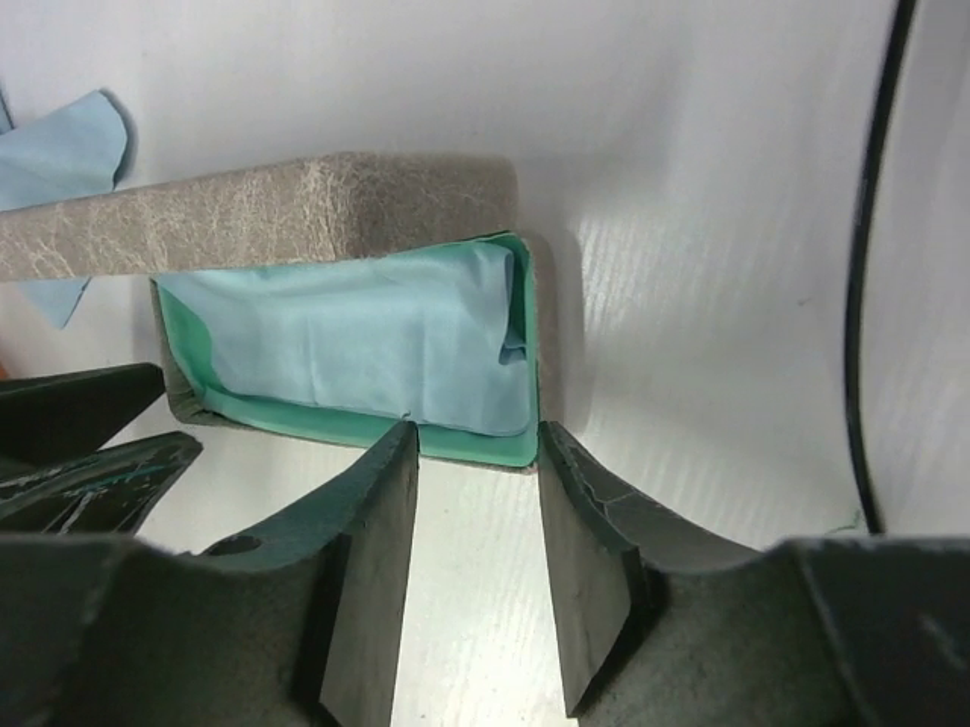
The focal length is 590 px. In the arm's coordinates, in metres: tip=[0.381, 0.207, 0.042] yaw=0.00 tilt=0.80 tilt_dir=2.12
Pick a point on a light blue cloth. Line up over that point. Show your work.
Light blue cloth: at (402, 333)
Spot straight below the gripper: (516, 408)
Offset right in the image ~ -0.045 m
Offset up in the image ~ 0.017 m
Image right, in the arm's axes = (cos(yaw), sin(yaw)) = (cos(0.00), sin(0.00)) = (1.000, 0.000)
Image up, in the arm's axes = (-sin(yaw), cos(yaw)) = (0.000, 1.000)
Move = offset right * image right + offset up * image up = -0.045 * (1.000, 0.000) + 0.017 * (0.000, 1.000) = (-0.045, 0.017) m
Target = tip + move = (0.381, 0.207) + (-0.045, 0.017) = (0.336, 0.224) m
Length of the move = sqrt((-0.045)**2 + 0.017**2) = 0.048 m
Lined up before moving (within 0.02 m)? 0.048 >= 0.02, so no
